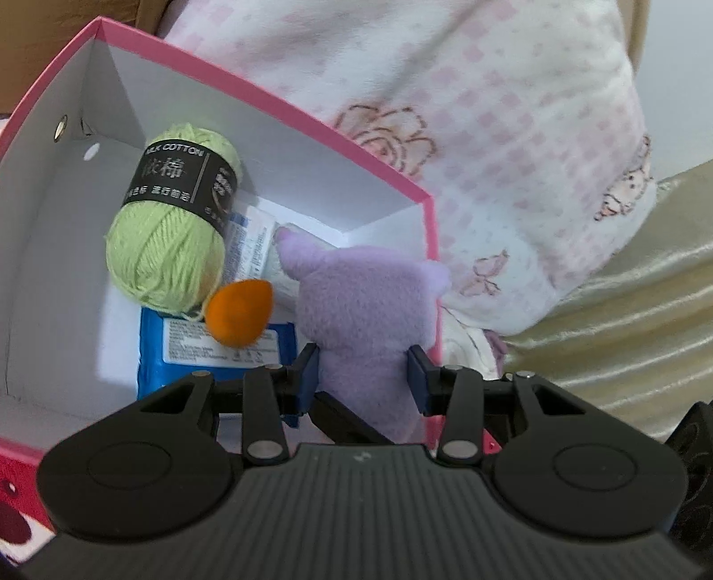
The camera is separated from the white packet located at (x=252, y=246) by 23.9 cm.
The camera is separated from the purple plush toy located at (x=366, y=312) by 14.2 cm.
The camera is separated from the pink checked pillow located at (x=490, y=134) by 25.0 cm.
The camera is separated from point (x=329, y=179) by 25.1 cm.
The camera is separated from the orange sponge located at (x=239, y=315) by 18.6 cm.
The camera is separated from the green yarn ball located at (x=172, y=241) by 15.1 cm.
